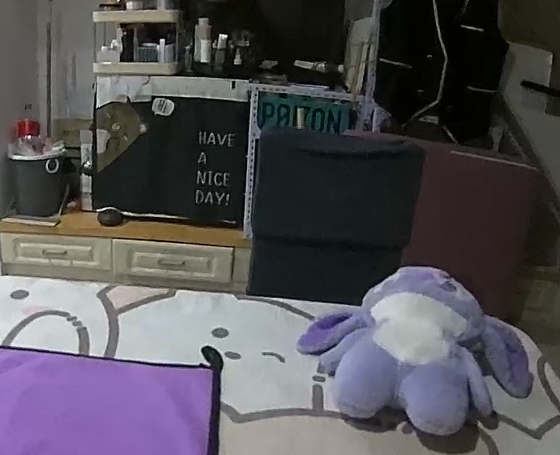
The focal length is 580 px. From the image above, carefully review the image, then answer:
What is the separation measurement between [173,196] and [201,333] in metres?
1.658

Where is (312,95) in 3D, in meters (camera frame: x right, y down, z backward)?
(0.126, -0.481, -2.069)

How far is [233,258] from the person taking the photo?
7.280 ft

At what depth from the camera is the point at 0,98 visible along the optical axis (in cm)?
209.1

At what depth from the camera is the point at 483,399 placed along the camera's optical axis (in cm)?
50.0

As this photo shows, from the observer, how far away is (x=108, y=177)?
2.217m

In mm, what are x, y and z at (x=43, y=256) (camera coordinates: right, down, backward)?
(-958, 99, -2213)

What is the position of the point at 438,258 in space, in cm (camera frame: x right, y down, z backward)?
(55.5, 9.3, -196.2)

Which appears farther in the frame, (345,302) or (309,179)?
(345,302)

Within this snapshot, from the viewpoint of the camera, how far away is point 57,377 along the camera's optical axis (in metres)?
0.505

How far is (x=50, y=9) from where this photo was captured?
228.7 centimetres

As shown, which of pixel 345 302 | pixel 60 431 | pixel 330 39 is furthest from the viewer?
pixel 330 39

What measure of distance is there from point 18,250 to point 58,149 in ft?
1.476

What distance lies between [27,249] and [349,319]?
6.311 ft

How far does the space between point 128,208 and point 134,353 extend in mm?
1750

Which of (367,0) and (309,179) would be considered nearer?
(309,179)

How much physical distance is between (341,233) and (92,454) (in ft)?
3.160

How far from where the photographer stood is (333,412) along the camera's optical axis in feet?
1.706

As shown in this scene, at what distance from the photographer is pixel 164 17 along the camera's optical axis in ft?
6.632

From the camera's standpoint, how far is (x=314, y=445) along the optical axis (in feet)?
1.552

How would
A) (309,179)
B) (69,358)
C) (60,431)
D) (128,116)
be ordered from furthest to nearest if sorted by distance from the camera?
(128,116), (309,179), (69,358), (60,431)

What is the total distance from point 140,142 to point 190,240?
428 millimetres

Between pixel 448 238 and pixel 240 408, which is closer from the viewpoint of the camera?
pixel 240 408
